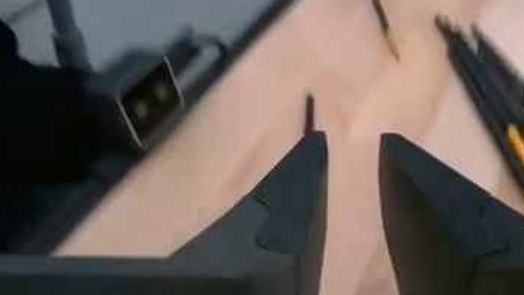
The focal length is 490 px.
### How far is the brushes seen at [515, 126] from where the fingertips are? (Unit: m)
0.207 meters

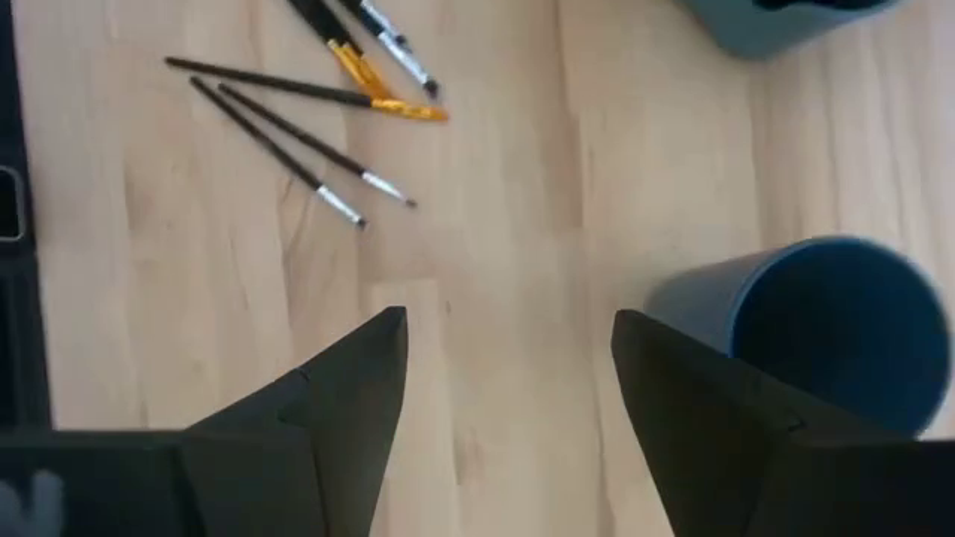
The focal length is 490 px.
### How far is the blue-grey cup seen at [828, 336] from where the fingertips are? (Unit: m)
0.185 meters

